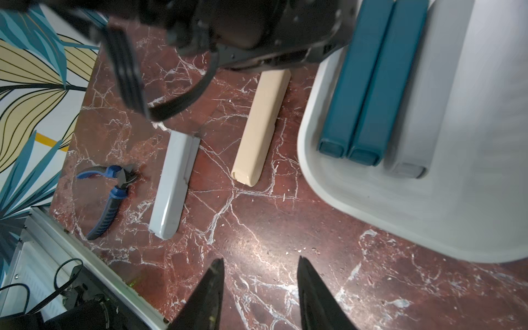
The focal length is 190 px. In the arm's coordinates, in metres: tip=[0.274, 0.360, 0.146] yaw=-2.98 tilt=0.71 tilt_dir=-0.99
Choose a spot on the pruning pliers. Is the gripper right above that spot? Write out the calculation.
Pruning pliers: at (114, 171)
Spot straight below the gripper: (298, 228)
Offset right in the image ≈ -0.300 m
Offset up in the image ≈ 0.072 m
Image right, in the arm's axes = (cos(yaw), sin(yaw)) = (cos(-2.98), sin(-2.98)) = (-0.987, -0.161)
Image up, in the arm's axes = (-sin(yaw), cos(yaw)) = (0.161, -0.987)
Move = offset right × image right + offset up × image up = -0.300 × (-0.987, -0.161) + 0.072 × (0.161, -0.987) = (0.308, -0.023) m
New position = tip + move = (0.274, 0.360) + (0.308, -0.023) = (0.582, 0.337) m
Distance to move = √(0.308² + (-0.023)²) = 0.309 m
Lined up (within 0.02 m)? 0.309 ≥ 0.02, so no
